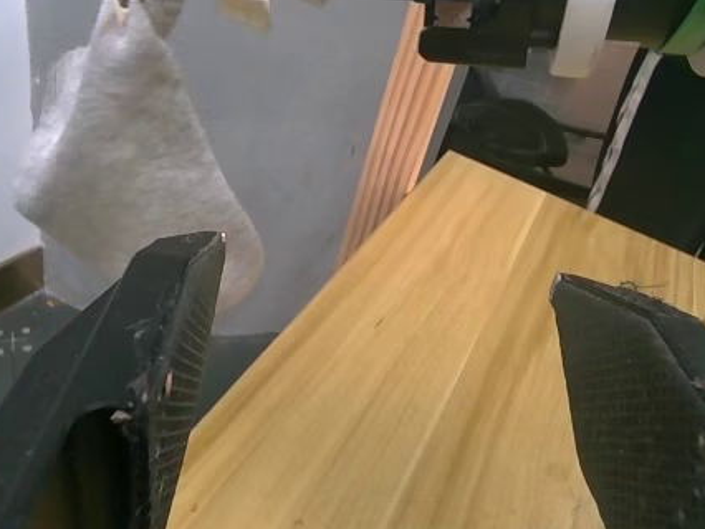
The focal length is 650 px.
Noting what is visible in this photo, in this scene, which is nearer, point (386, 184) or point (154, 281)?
point (154, 281)

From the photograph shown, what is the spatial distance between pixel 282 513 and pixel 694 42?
0.266 meters

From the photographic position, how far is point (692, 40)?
0.476ft

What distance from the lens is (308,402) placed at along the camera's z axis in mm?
377

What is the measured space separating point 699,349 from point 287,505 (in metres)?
0.279

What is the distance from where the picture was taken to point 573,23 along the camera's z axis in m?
0.145

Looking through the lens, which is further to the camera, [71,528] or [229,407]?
[229,407]

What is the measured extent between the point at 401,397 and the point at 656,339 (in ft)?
1.065

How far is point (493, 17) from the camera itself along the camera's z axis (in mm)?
148

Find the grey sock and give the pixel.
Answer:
(133, 156)

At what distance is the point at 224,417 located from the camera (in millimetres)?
356

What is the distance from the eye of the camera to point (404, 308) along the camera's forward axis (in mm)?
464

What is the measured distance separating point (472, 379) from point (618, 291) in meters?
0.335

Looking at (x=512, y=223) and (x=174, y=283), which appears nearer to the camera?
(x=174, y=283)

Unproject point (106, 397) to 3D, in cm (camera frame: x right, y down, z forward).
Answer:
(-2.3, 1.2, 6.1)

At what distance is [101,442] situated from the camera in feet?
0.201

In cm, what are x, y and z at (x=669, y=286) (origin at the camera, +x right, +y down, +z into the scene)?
(26.0, 1.8, 53.3)

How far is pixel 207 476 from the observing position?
1.064ft
